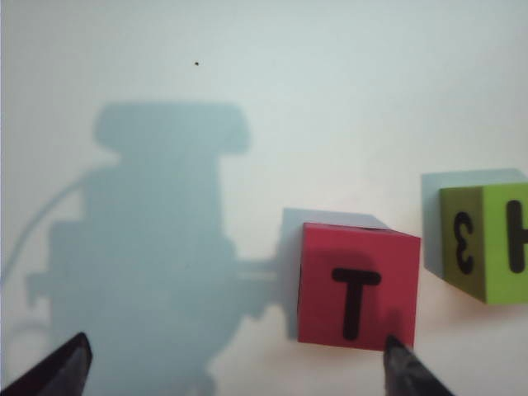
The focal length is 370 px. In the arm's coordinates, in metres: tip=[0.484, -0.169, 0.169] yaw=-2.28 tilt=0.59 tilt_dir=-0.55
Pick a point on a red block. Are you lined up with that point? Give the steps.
Red block: pixel (359, 289)
Where the gripper would land: (276, 282)
Gap right in the image: about 0.040 m
Gap up in the image: about 0.005 m
Image right, in the arm's axes = (cos(yaw), sin(yaw)) = (cos(-2.28), sin(-2.28)) = (-0.651, -0.759)
Image up, in the arm's axes = (-sin(yaw), cos(yaw)) = (0.759, -0.651)
Move = gap right * image right + gap up * image up = 0.040 * (-0.651, -0.759) + 0.005 * (0.759, -0.651) = (-0.022, -0.034) m
New position = tip + move = (0.484, -0.169) + (-0.022, -0.034) = (0.462, -0.203) m
Distance to move = sqrt((-0.022)^2 + (-0.034)^2) = 0.040 m
Lined up (within 0.02 m)? 0.040 >= 0.02, so no
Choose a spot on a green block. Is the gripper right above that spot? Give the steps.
Green block: pixel (486, 243)
Where the gripper would land: (276, 282)
Gap right in the image: about 0.092 m
Gap up in the image: about 0.026 m
Image right, in the arm's axes = (cos(yaw), sin(yaw)) = (cos(-2.28), sin(-2.28)) = (-0.651, -0.759)
Image up, in the arm's axes = (-sin(yaw), cos(yaw)) = (0.759, -0.651)
Move = gap right * image right + gap up * image up = 0.092 * (-0.651, -0.759) + 0.026 * (0.759, -0.651) = (-0.040, -0.087) m
New position = tip + move = (0.484, -0.169) + (-0.040, -0.087) = (0.444, -0.256) m
Distance to move = sqrt((-0.040)^2 + (-0.087)^2) = 0.096 m
Lined up (within 0.02 m)? 0.096 >= 0.02, so no
